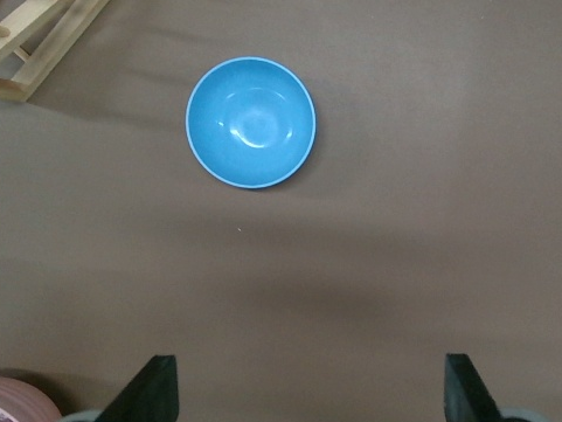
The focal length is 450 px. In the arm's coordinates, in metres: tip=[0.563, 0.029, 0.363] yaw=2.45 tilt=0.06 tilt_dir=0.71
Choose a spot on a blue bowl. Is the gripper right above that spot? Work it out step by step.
Blue bowl: pixel (250, 123)
Going straight down, the gripper lands at: (335, 200)
Error right in the image: about -0.092 m
Error up in the image: about 0.090 m
Image right, in the arm's axes = (cos(yaw), sin(yaw)) = (cos(2.45), sin(2.45)) = (-0.770, 0.638)
Image up, in the arm's axes = (-sin(yaw), cos(yaw)) = (-0.638, -0.770)
Move = error right * image right + error up * image up = -0.092 * (-0.770, 0.638) + 0.090 * (-0.638, -0.770) = (0.013, -0.128) m
New position = tip + move = (0.563, 0.029) + (0.013, -0.128) = (0.576, -0.099) m
Length of the move = sqrt(0.013^2 + (-0.128)^2) = 0.129 m
Lined up (within 0.02 m)? 0.129 >= 0.02, so no
